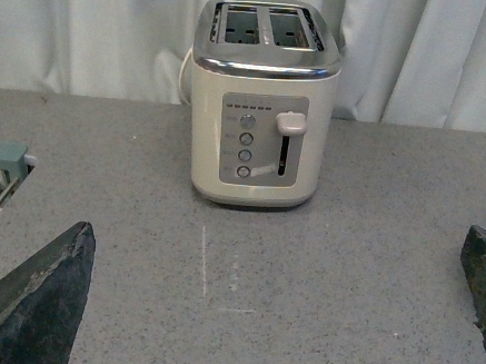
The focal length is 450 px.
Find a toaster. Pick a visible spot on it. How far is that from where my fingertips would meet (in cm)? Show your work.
Where the fingertips would meet: pixel (278, 237), depth ≈ 10.2 cm
Toaster: pixel (264, 52), depth ≈ 43.0 cm
Forward = object depth − fingertip depth = 43.0 − 10.2 = 32.8 cm
Right of the fingertips ≈ 2.0 cm
Down from the fingertips ≈ -11.9 cm
Straight-line distance = √(forward² + right² + down²) = √(32.8² + 2.0² + (-11.9)²) = 34.9 cm
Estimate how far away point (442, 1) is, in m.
0.59
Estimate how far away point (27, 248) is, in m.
0.45
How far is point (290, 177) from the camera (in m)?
0.48
